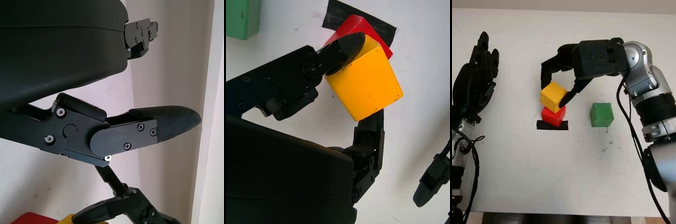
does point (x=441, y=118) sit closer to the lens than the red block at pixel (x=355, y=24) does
no

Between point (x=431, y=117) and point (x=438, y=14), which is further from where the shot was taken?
point (x=431, y=117)

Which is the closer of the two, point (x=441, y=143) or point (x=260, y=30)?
point (x=260, y=30)

